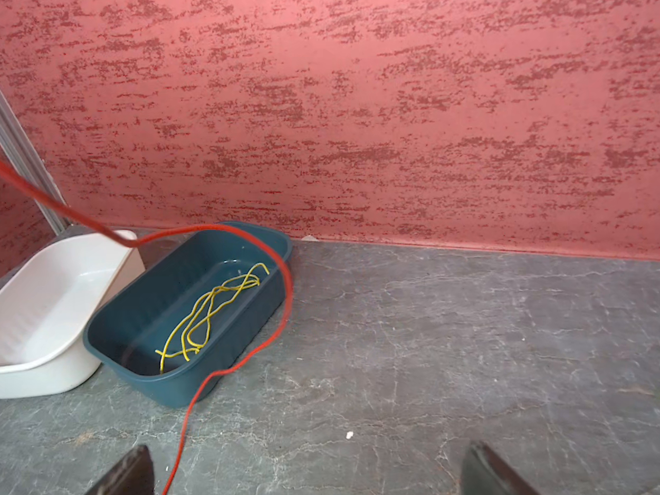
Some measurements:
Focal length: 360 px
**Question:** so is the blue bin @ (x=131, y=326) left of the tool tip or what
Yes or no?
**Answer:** yes

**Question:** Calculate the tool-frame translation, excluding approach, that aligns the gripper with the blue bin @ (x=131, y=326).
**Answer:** 208 mm left, then 177 mm down

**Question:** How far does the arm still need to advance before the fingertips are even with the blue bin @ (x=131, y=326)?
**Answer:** 302 mm

